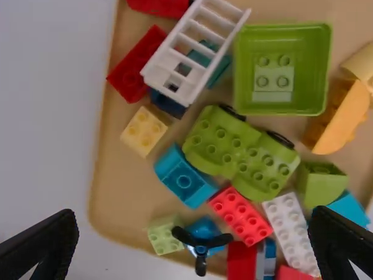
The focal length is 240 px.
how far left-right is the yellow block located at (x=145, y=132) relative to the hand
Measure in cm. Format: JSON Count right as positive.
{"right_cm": -4.3}
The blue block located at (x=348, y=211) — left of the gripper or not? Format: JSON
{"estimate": false}
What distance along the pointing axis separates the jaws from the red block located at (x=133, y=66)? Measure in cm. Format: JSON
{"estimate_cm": 14.3}
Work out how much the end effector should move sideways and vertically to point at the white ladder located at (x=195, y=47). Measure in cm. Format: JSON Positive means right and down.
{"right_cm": 0.1, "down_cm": -5.1}
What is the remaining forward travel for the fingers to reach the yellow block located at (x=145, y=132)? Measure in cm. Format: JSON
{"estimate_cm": 12.7}
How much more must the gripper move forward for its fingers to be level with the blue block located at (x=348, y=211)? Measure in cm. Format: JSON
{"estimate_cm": 8.6}
